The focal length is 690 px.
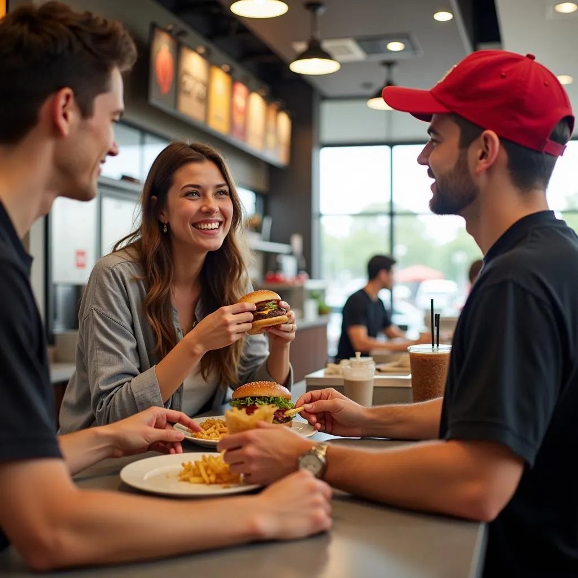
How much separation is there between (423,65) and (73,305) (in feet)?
15.8

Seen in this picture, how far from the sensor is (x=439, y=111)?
1.43 meters

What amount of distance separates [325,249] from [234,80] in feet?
13.2

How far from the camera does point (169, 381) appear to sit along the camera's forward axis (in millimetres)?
1963

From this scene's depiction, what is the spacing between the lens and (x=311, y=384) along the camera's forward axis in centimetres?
272

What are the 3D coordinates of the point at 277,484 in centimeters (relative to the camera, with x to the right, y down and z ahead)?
(-2, 32, 114)

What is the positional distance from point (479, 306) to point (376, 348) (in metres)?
4.42

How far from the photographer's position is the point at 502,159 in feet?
4.48

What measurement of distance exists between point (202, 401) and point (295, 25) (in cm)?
470

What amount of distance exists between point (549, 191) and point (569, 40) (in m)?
5.55

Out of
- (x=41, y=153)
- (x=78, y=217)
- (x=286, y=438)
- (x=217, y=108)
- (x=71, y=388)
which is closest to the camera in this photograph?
(x=41, y=153)

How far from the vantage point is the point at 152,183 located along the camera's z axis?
8.25ft

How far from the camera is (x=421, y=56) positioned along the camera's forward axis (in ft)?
24.1

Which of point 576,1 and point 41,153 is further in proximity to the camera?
point 576,1

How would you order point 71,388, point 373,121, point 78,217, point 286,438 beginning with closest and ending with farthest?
1. point 286,438
2. point 71,388
3. point 78,217
4. point 373,121

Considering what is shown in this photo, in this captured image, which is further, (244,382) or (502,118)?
(244,382)

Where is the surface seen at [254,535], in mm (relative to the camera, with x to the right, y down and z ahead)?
(-52, 374, 1053)

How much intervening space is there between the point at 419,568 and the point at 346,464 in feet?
1.02

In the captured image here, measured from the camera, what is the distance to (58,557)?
0.96 meters

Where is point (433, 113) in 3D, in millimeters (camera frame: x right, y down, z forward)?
(301, -367, 1446)

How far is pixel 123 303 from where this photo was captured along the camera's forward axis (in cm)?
214

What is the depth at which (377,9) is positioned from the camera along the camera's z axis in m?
5.88

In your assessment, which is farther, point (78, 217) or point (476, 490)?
point (78, 217)
